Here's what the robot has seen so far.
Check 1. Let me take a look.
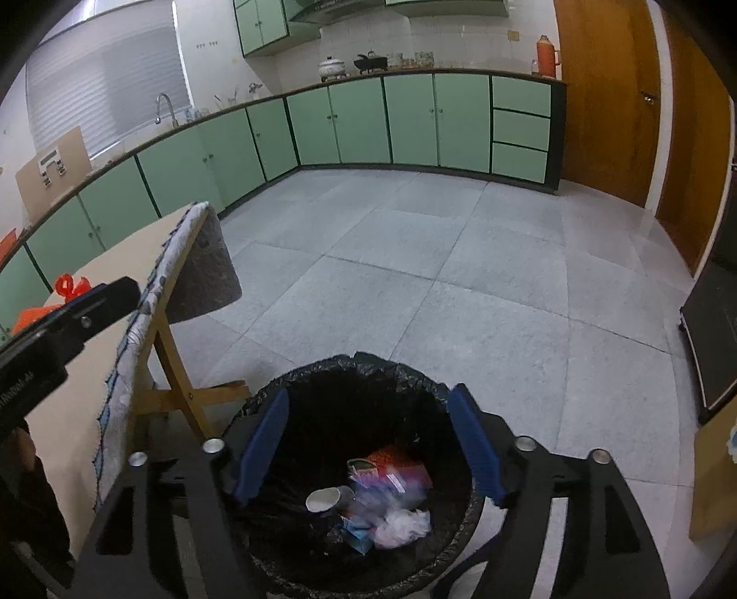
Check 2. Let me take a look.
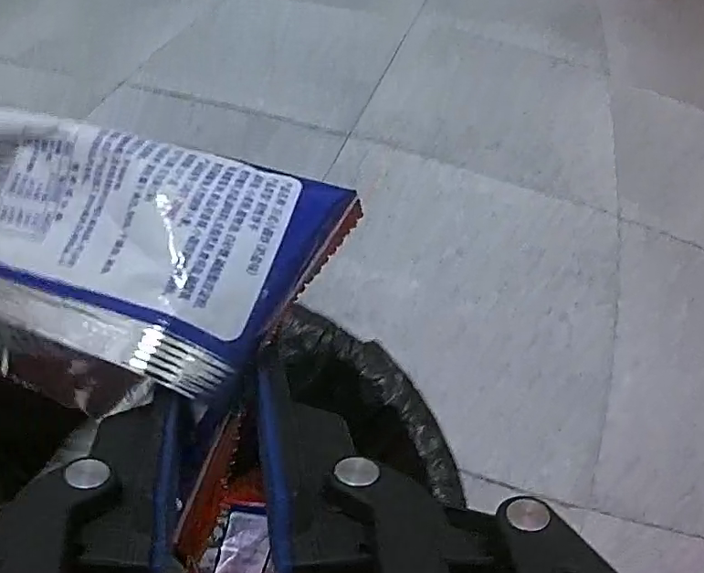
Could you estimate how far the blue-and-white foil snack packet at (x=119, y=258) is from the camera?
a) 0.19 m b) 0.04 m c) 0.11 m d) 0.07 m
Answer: c
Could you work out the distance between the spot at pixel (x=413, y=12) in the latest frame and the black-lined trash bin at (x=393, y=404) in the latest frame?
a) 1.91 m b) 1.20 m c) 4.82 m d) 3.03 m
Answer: b
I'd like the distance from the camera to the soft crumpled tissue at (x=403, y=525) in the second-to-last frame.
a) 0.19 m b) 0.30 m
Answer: b
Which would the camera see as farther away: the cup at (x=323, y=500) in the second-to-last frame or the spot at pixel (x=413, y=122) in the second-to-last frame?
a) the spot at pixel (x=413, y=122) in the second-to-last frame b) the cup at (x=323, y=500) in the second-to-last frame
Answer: a
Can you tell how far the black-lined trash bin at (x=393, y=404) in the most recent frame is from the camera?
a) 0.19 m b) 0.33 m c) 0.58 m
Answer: b
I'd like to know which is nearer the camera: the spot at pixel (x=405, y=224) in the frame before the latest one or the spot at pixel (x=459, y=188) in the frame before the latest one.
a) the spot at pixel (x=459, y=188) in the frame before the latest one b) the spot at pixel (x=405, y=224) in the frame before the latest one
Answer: b
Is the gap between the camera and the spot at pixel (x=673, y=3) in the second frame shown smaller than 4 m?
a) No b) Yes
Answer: b
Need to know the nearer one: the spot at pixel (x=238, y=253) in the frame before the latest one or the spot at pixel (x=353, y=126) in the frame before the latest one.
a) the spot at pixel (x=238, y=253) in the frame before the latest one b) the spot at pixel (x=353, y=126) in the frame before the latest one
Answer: a
